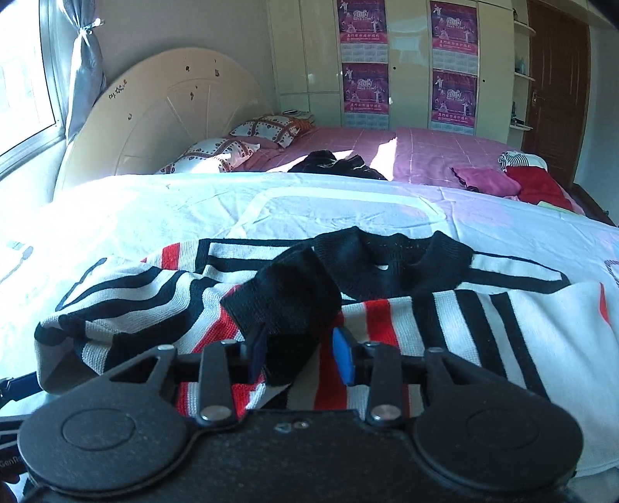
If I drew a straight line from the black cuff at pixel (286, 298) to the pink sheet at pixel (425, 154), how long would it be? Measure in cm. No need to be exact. approximately 130cm
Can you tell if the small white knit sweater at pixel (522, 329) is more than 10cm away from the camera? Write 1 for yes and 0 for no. 1
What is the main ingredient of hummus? Chickpeas
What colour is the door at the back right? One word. Brown
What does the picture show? A black gripper is over a striped knit sweater lying on a pale sheet, with a pink-covered bed and wardrobe behind it.
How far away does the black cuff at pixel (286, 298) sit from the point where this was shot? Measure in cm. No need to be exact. approximately 16cm
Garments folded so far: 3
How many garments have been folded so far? 3 garments have been folded so far.
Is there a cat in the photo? No, there isn't.
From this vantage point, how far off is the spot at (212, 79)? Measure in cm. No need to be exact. approximately 140cm
